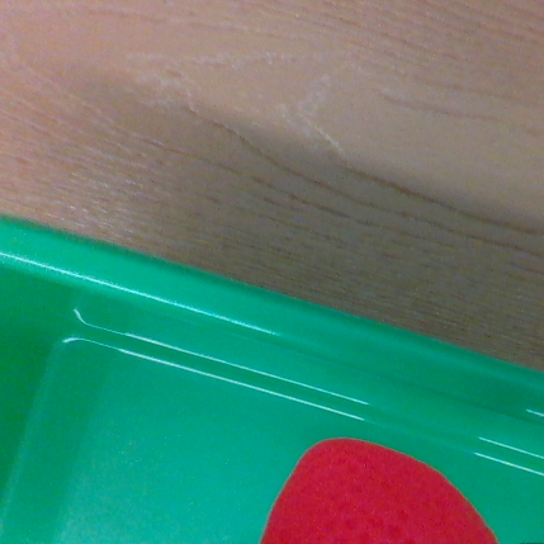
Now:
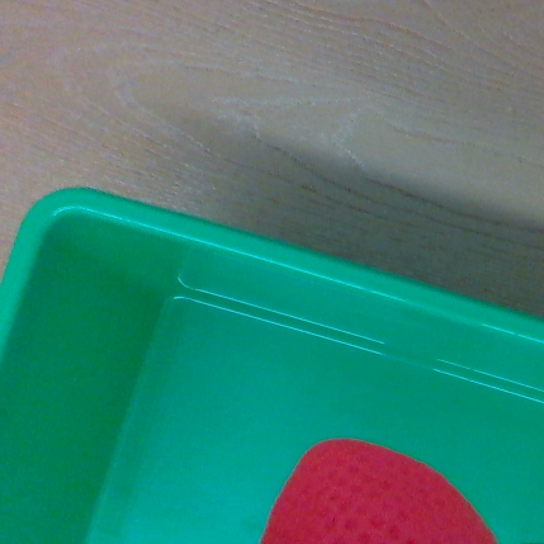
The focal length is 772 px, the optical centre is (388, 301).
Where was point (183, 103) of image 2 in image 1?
[85, 61]
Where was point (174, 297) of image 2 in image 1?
[64, 339]
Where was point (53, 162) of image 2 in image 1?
out of view
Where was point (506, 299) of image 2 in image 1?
out of view
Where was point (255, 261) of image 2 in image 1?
[142, 301]
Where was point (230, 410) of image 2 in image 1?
[147, 500]
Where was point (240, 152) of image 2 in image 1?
[166, 131]
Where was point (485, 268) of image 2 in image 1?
[513, 295]
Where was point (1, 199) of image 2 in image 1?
out of view
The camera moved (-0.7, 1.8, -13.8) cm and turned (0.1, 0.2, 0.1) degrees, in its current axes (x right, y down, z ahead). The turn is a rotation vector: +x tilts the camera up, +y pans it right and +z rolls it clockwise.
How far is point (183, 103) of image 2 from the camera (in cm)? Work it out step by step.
Same point in image 1: (85, 61)
Lens distortion: small
Without the rotation = (85, 61) rotated by (-0.1, -0.2, -0.1) degrees = (82, 63)
Disparity in x = 82 − 183 = -101 px
Pixels from centre = 82 − 388 = -306 px
Depth = (focal length × move right − pixels from centre × move ahead) ÷ disparity = (772 × (-0.7) − (-306) × (-13.8)) ÷ (-101) = (-540.4 − 4222.8) ÷ (-101) = -4763.2 ÷ (-101) = 47.2 cm
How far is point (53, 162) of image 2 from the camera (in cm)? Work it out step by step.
Same point in image 1: out of view, so can't triangulate
Depth by eye ≈ 47.3 cm
